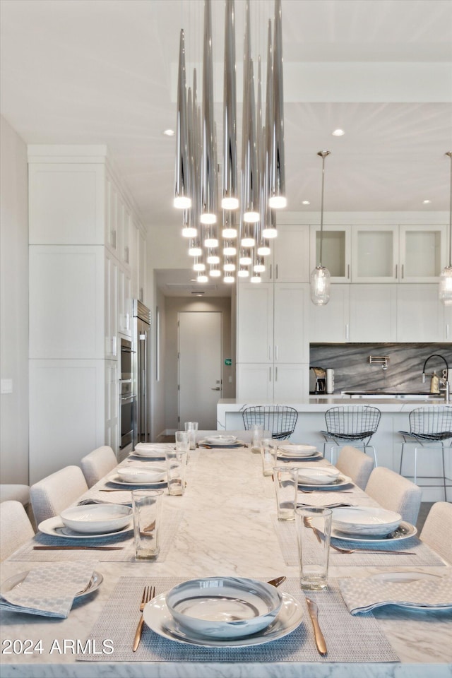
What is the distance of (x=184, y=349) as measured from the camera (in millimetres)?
9469

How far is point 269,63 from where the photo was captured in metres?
1.88

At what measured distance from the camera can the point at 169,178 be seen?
490 cm

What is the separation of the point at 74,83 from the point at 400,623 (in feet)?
10.8

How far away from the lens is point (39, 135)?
158 inches

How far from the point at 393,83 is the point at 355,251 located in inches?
120

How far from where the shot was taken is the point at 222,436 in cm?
292

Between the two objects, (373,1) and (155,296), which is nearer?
(373,1)

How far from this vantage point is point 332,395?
5879 mm

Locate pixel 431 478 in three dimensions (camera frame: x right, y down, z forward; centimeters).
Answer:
(167, 113, 446)

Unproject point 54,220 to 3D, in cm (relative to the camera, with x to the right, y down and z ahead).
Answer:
(-131, -90, 421)

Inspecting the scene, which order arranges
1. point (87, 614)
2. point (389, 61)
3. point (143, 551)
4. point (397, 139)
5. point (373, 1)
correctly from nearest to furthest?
point (87, 614), point (143, 551), point (373, 1), point (389, 61), point (397, 139)

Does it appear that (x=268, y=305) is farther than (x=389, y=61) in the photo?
Yes

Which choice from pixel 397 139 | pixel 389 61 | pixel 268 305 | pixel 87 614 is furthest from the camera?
pixel 268 305

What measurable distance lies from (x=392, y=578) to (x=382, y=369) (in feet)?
18.9

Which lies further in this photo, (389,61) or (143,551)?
(389,61)

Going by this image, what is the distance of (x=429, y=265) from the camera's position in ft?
20.5

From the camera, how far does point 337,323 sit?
245 inches

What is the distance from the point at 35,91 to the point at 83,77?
1.26ft

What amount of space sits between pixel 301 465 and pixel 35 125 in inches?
119

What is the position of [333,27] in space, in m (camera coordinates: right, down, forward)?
(0.55, -1.58, 2.80)

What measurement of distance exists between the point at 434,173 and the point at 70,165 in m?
3.02

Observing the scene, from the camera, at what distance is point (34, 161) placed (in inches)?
166
